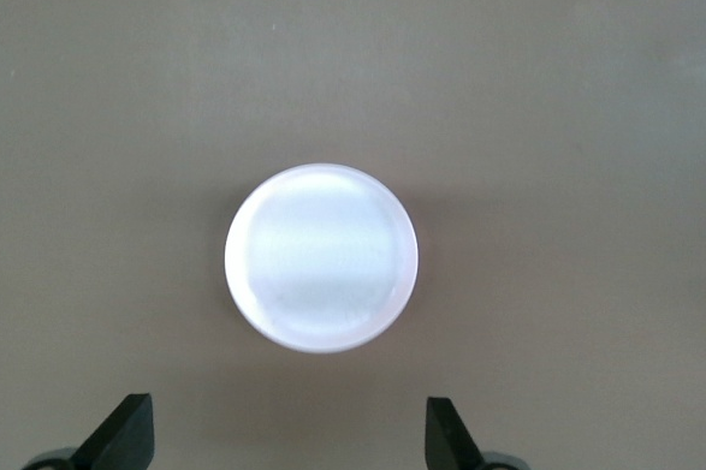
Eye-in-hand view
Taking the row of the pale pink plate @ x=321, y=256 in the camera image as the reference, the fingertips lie below it.
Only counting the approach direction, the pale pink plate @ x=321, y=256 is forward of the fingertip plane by 30.1 cm.
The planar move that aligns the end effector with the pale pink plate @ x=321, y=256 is 1.1 cm to the right and 0.7 cm up.
